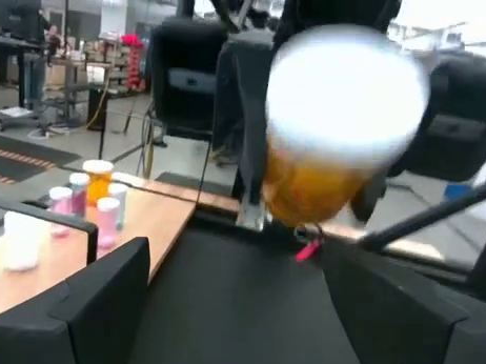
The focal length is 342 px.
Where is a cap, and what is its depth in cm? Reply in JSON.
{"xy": [346, 90], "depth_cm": 9.7}
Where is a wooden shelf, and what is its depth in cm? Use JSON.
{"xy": [151, 226], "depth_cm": 52.2}
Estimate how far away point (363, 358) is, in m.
0.085
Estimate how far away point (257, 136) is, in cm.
14.9
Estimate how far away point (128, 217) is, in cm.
53.4
